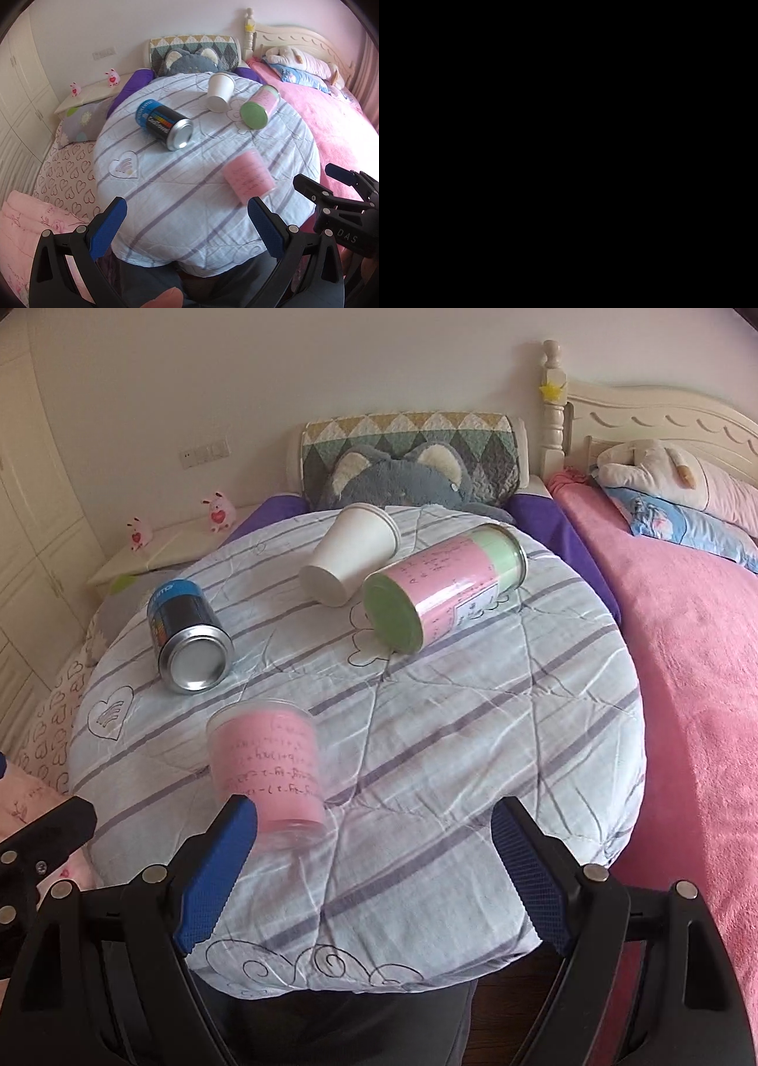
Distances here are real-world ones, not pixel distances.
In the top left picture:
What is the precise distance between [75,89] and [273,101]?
1.684 metres

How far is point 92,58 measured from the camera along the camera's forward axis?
98.3 centimetres

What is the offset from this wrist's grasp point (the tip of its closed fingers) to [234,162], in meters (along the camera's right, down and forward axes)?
(0.066, -0.026, 0.059)

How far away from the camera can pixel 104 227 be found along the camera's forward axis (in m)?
0.072

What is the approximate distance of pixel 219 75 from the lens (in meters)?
0.327

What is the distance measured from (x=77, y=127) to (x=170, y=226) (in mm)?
1121

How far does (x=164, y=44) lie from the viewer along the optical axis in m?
0.857

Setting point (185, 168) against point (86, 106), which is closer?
point (185, 168)

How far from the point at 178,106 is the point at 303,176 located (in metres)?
0.321

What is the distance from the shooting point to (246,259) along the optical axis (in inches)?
6.56

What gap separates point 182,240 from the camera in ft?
0.589

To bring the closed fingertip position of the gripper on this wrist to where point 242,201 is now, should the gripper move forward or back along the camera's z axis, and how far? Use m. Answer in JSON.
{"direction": "forward", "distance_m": 0.051}

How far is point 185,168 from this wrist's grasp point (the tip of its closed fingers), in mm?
118

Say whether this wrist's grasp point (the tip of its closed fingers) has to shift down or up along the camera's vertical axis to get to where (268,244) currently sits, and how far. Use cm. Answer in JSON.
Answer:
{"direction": "down", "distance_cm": 2.2}

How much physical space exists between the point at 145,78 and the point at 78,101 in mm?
762

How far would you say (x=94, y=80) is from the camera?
1.185 metres

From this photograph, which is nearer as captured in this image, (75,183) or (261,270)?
(261,270)

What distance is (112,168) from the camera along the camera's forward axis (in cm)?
25.5

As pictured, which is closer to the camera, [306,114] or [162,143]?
[162,143]

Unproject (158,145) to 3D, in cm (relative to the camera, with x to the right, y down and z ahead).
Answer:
(-5.4, -2.1, 28.2)

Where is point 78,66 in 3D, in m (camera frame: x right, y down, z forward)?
(-1.147, -0.959, 1.011)

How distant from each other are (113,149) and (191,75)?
0.381 meters

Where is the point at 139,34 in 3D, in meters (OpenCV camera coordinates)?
(-0.397, -1.047, 0.884)

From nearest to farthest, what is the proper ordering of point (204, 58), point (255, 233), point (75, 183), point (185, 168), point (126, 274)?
point (255, 233) → point (185, 168) → point (126, 274) → point (75, 183) → point (204, 58)

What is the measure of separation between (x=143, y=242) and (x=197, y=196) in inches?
4.40

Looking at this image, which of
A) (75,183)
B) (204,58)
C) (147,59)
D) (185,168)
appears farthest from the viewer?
(147,59)

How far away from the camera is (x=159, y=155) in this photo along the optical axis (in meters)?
0.266
